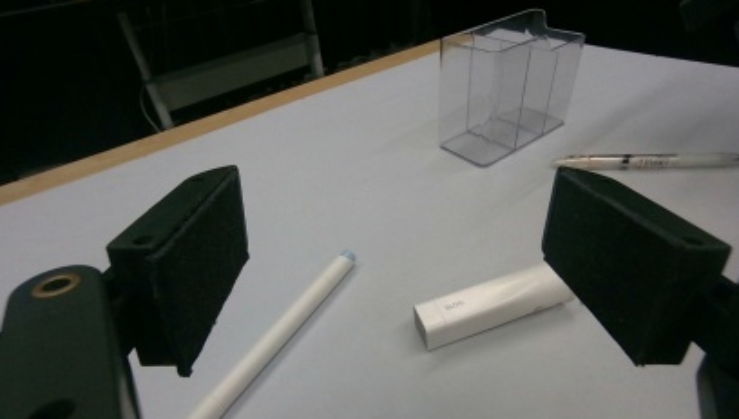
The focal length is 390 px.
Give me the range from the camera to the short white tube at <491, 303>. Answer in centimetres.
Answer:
21.6 cm
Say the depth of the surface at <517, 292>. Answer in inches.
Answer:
8.6 in
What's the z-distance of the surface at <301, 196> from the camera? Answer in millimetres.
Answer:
348 mm
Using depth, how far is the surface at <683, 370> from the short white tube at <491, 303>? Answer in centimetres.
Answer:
9.6 cm
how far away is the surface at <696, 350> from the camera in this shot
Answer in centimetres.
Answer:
20.3 cm
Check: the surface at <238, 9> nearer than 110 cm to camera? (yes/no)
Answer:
no
